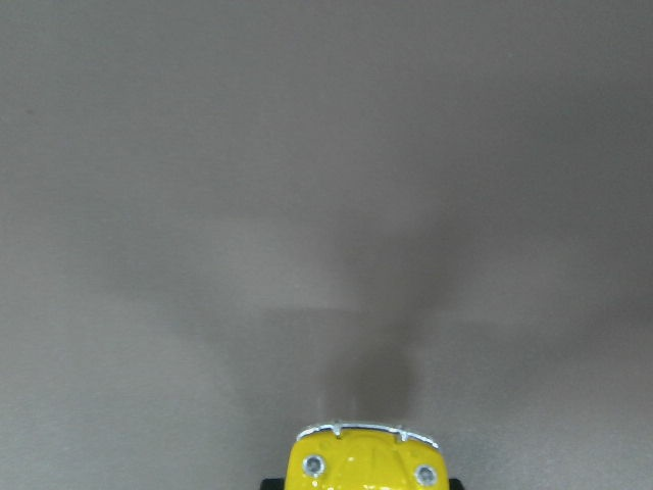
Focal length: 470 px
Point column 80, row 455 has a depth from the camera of 18.3 centimetres.
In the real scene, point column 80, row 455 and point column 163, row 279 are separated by 8.1 centimetres, point to point.
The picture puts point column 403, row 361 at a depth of 17.0 centimetres.
